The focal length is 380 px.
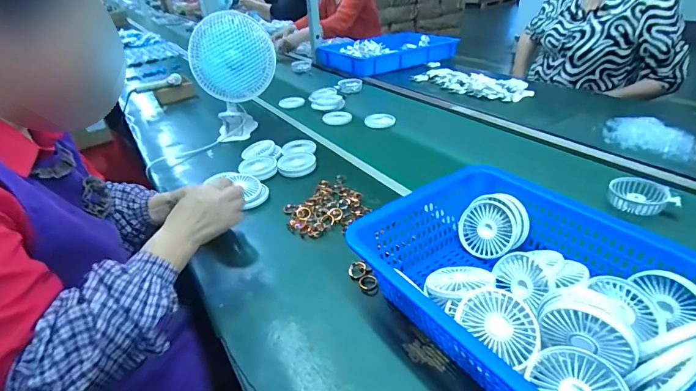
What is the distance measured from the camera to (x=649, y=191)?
66.9 cm

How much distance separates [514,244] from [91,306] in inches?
21.75

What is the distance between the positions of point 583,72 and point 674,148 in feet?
1.667

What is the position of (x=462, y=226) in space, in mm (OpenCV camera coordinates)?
(186, 51, 611)

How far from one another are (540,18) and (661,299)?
124.0 cm

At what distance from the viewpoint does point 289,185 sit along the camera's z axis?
2.785 ft

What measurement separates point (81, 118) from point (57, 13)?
0.184 m

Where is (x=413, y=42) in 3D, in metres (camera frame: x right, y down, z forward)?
(0.323, -0.753, 1.854)

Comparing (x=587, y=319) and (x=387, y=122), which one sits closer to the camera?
(x=587, y=319)

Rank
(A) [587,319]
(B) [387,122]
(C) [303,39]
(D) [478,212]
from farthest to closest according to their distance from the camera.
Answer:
(C) [303,39] → (B) [387,122] → (D) [478,212] → (A) [587,319]

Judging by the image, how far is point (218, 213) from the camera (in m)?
0.576

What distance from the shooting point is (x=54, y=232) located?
522mm

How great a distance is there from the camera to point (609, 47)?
1.141 meters

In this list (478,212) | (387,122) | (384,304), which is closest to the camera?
(384,304)

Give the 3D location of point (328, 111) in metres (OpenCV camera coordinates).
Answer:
(-0.063, -0.267, 1.199)

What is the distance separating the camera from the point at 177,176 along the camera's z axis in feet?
3.230

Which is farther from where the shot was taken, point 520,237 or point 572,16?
point 572,16

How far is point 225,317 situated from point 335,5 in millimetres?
1986

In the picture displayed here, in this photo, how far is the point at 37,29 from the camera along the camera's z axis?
1.613ft

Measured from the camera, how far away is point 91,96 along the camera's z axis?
0.623 m

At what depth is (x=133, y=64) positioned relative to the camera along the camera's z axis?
6.651 ft

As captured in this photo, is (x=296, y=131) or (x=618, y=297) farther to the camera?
(x=296, y=131)

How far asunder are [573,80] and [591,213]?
0.925 metres
